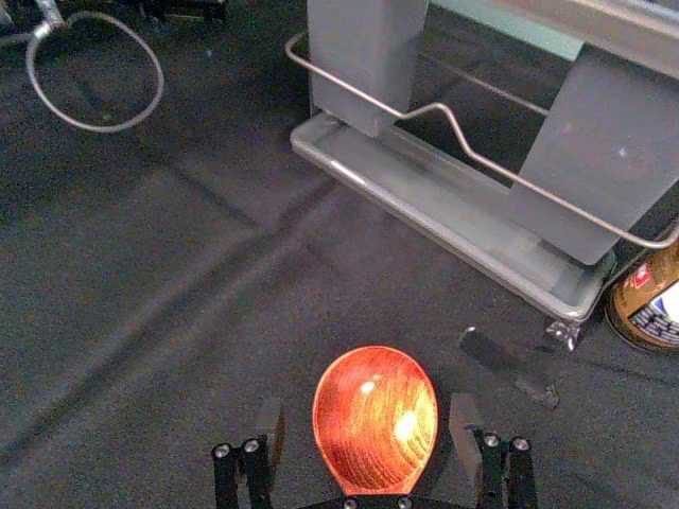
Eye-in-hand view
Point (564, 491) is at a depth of 215 mm.
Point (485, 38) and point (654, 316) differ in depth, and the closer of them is point (654, 316).
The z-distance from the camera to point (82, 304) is 263 mm.
